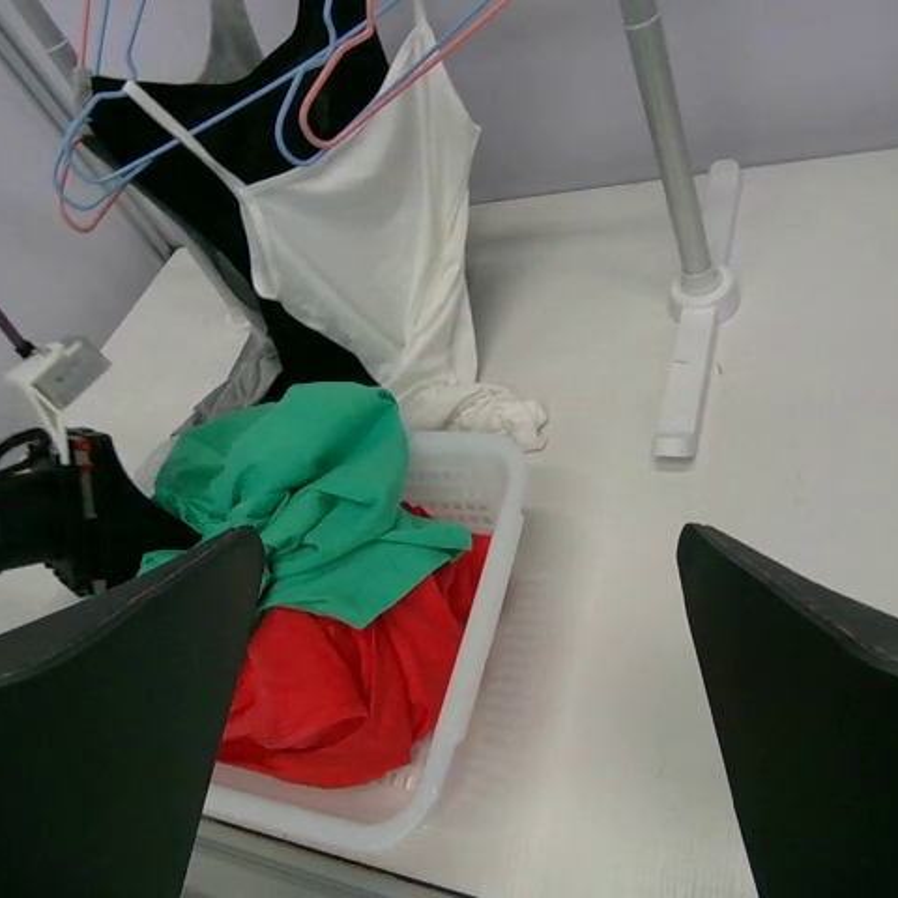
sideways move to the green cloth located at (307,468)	Left by 4.2 inches
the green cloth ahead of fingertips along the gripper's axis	8.5 inches
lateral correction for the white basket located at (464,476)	Left by 0.2 inches
